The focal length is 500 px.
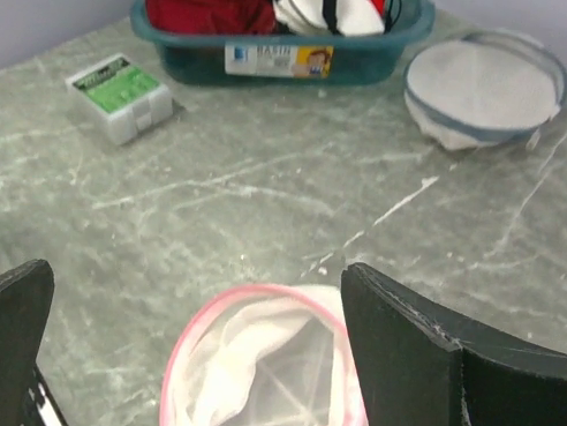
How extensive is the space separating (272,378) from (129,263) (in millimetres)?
174

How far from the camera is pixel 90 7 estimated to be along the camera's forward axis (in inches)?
27.62

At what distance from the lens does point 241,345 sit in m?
0.377

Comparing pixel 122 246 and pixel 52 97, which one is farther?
pixel 52 97

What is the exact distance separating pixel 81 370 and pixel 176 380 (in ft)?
0.314

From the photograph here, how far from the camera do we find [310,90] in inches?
25.18

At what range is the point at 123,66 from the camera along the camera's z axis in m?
0.591

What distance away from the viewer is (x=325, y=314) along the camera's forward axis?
1.214 feet

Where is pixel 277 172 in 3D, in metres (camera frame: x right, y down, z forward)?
(-0.009, -0.044, 0.550)

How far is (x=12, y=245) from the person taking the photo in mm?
472

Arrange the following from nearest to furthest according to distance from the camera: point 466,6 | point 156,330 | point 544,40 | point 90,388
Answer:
1. point 90,388
2. point 156,330
3. point 544,40
4. point 466,6

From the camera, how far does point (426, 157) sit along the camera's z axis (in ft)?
1.887

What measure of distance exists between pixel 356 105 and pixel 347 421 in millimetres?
398

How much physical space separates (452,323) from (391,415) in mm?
29

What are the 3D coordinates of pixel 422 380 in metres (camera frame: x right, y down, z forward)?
(0.025, 0.031, 0.097)

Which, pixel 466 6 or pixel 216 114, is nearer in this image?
pixel 216 114

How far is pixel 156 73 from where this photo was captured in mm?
653

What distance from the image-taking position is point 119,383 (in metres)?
0.396

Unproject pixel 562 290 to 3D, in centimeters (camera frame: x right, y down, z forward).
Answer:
(24.5, 6.8, 47.8)

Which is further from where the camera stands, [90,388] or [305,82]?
[305,82]

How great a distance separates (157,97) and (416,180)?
302 mm

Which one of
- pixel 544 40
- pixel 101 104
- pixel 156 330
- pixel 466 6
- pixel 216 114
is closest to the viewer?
pixel 156 330

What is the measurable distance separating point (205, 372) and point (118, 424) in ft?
0.275
